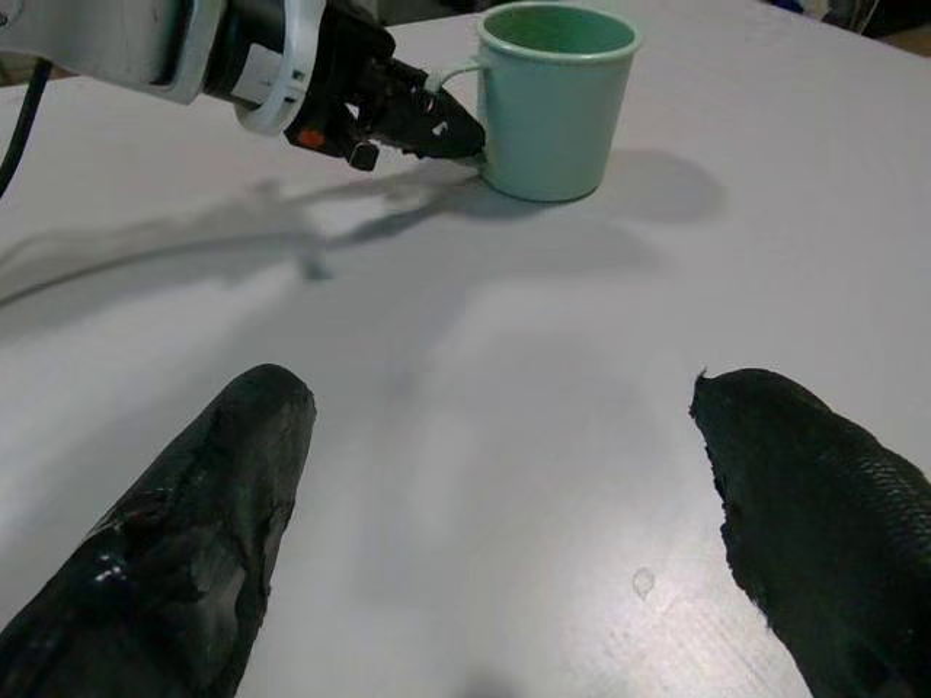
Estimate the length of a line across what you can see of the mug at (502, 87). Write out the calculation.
Physical size ≈ 9.9 cm
Opposite edges: (440, 70), (616, 120)
Size in the image = √((616 − 440)² + (120 − 70)²) = 183 px
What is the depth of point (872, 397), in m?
0.238
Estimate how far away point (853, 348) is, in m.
0.256
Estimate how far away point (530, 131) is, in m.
0.310
